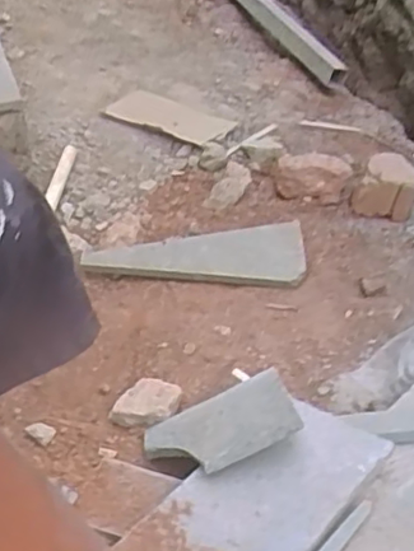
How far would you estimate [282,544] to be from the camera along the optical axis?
0.56 metres

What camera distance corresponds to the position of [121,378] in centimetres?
80.2

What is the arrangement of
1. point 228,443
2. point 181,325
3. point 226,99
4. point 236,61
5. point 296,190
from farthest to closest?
point 236,61, point 226,99, point 296,190, point 181,325, point 228,443

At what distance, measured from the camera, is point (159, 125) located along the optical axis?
1.21 metres

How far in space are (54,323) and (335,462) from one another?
344 millimetres

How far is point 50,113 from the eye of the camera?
128.2 cm

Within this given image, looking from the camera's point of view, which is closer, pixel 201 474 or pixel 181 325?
pixel 201 474

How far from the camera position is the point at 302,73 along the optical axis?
144.9 cm

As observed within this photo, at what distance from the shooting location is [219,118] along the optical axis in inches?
49.30

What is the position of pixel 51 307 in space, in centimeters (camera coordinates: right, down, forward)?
(-8.1, 1.7, 37.1)

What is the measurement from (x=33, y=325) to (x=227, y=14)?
147.4 cm

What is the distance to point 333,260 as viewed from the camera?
1008 millimetres

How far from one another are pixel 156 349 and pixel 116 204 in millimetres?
305

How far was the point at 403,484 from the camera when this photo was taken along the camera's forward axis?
0.63m

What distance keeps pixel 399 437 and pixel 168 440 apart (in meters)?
0.22

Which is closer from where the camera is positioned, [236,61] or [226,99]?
[226,99]

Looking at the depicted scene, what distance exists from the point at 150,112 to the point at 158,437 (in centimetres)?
68.6

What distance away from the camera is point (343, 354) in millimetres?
852

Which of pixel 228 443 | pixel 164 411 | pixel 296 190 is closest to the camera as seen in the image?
pixel 228 443

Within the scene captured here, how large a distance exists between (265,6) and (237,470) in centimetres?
130.2

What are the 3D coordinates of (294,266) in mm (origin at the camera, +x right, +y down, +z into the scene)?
(116, -11, 972)

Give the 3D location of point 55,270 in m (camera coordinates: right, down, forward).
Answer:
(-0.078, -0.003, 0.368)

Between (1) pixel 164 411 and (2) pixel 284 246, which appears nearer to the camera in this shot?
(1) pixel 164 411
